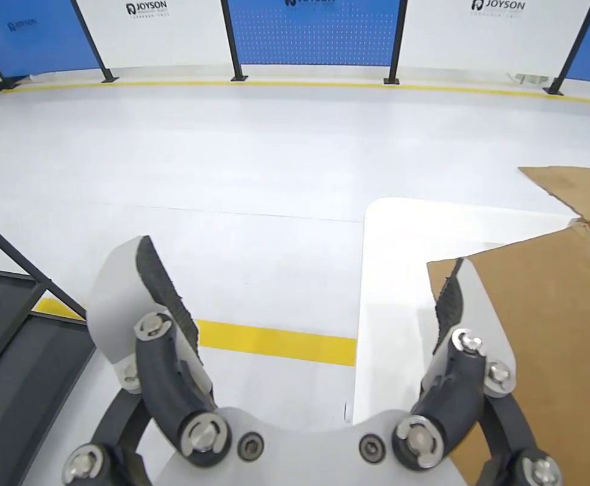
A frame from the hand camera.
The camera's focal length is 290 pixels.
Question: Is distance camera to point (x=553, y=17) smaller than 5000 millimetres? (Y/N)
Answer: Y

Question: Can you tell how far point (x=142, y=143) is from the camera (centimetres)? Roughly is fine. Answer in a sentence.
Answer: The distance from the camera to point (x=142, y=143) is 206 centimetres.

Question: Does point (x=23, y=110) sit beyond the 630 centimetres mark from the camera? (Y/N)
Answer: N

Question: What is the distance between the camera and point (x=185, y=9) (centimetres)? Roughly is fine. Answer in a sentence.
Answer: The z-distance from the camera to point (x=185, y=9) is 250 centimetres.

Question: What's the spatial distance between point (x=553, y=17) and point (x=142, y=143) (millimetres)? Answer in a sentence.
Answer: The distance separating point (x=553, y=17) and point (x=142, y=143) is roughly 3333 millimetres.

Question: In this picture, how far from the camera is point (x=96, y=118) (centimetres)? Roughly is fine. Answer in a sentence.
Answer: The depth of point (x=96, y=118) is 238 centimetres.

